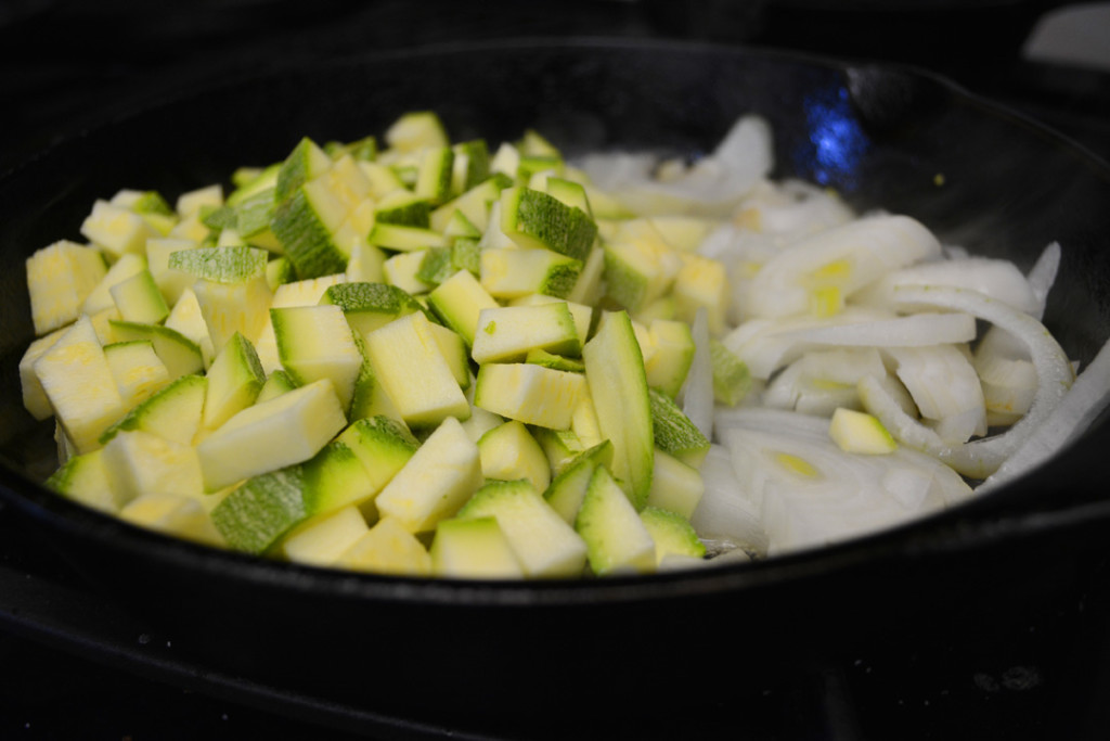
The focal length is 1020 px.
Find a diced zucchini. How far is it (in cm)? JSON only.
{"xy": [621, 403], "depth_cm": 22.3}
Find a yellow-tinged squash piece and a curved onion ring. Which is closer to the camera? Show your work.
Yellow-tinged squash piece: at (272, 434), depth ≈ 19.1 cm
Curved onion ring: at (1037, 410), depth ≈ 23.3 cm
Depths: 19.1 < 23.3
Closer to the camera: yellow-tinged squash piece
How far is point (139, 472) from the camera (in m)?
0.19
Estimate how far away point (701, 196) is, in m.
0.34
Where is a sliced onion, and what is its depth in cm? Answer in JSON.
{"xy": [827, 481], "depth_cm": 22.7}
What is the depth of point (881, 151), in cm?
32.9
